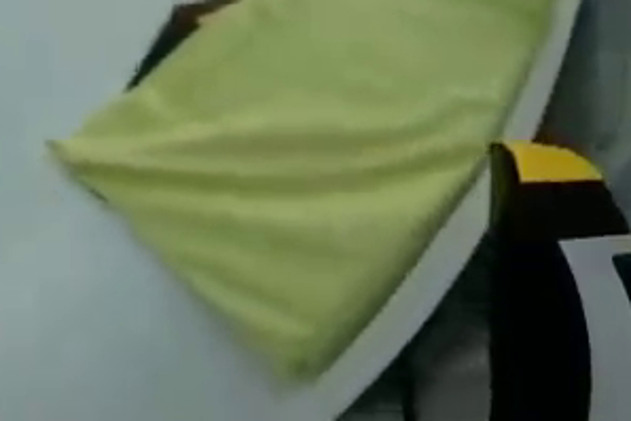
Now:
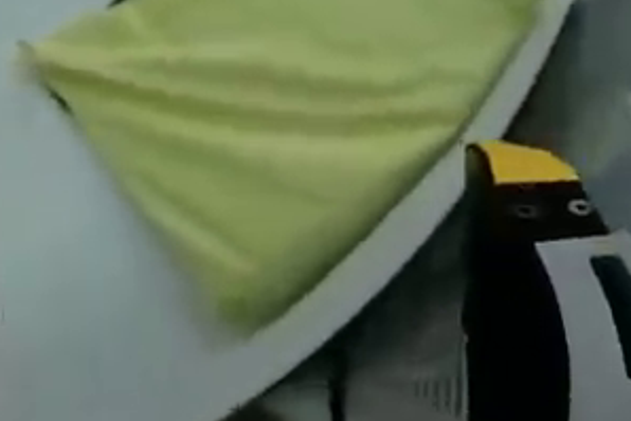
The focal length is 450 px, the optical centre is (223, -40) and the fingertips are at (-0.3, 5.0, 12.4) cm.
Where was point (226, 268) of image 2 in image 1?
[282, 333]
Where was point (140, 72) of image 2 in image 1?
[170, 157]
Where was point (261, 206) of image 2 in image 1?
[306, 270]
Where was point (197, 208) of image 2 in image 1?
[247, 280]
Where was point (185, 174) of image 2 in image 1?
[229, 250]
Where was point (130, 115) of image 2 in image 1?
[167, 201]
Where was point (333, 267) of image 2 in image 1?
[376, 313]
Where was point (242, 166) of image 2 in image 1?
[282, 233]
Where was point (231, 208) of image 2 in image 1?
[279, 276]
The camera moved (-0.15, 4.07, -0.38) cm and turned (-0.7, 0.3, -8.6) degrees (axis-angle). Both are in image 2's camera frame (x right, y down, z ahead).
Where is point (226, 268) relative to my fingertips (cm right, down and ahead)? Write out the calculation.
In image 1: (282, 333)
Lens distortion: too large to triangulate
Depth ≈ 16.8 cm
Right of the camera ≈ 0.2 cm
Down from the camera ≈ 13.9 cm
From the fingertips = (right, down, depth) − fingertips = (0.2, 13.9, 16.8) − (-0.3, 5.0, 12.4) = (0.5, 8.9, 4.4) cm
Between the fingers? no
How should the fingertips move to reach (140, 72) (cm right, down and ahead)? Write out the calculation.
In image 1: (170, 157)
Lens distortion: too large to triangulate
Depth ≈ 24.7 cm
Right of the camera ≈ -4.7 cm
Down from the camera ≈ 6.4 cm
From the fingertips = (right, down, depth) − fingertips = (-4.7, 6.4, 24.7) − (-0.3, 5.0, 12.4) = (-4.4, 1.4, 12.3) cm
Between the fingers? no
